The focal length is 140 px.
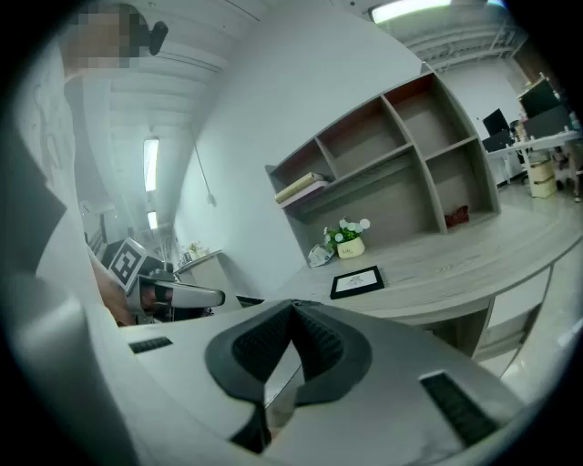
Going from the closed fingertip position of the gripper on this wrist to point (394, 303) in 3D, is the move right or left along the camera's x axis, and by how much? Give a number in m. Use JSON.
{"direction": "right", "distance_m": 0.235}

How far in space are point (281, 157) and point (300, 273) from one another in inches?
27.59

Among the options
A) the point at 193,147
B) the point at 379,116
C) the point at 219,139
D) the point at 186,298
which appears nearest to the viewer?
the point at 186,298

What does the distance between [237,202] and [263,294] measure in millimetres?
960

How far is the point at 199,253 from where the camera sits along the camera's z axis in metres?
1.454

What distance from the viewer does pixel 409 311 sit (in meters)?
0.196

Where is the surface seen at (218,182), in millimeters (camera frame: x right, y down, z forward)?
(-772, -495, 1302)

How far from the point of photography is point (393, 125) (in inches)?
16.22

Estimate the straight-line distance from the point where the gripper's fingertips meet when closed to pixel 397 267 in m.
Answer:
0.421

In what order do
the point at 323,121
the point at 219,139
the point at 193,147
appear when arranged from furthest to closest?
the point at 193,147 > the point at 219,139 > the point at 323,121

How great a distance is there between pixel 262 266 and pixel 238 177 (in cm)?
81.7

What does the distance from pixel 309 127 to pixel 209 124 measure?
52.74 inches

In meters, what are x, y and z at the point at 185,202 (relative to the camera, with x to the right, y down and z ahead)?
(-1.958, -0.497, 2.137)

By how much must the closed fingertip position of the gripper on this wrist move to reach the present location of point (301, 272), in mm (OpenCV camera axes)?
(61, 172, 586)

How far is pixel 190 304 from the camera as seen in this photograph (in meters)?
0.149

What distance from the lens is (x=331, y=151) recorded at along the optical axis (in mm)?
608

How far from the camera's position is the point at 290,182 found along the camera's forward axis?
0.782 metres

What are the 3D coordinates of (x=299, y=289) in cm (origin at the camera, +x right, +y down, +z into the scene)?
(3.1, 24.2, 52.1)

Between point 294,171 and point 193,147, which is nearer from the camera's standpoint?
point 294,171

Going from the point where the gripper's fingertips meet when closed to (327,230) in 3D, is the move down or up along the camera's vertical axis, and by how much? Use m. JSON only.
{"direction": "up", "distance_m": 0.047}

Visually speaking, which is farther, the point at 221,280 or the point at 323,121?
the point at 221,280

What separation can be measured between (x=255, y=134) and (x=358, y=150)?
742 mm

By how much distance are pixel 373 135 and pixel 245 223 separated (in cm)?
111.0

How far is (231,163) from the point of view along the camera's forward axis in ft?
3.603

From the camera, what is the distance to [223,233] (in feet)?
4.853

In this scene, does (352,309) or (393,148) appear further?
(393,148)

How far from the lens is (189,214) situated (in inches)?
83.03
